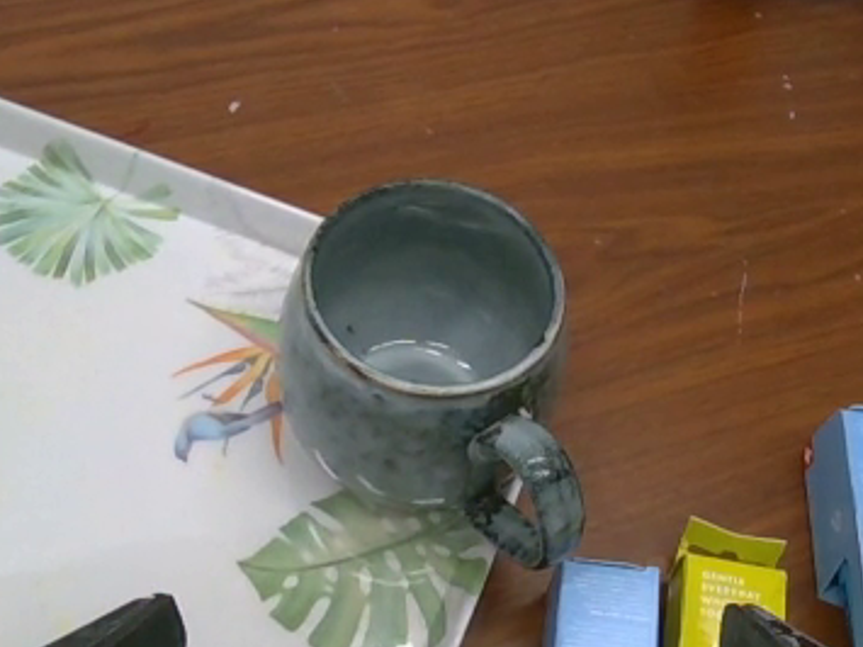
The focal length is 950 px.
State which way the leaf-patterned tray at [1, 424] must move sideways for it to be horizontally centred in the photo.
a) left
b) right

b) right

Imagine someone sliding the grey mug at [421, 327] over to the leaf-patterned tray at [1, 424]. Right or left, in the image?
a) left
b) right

a) left

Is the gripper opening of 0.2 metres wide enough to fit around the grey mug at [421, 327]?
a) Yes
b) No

a) Yes

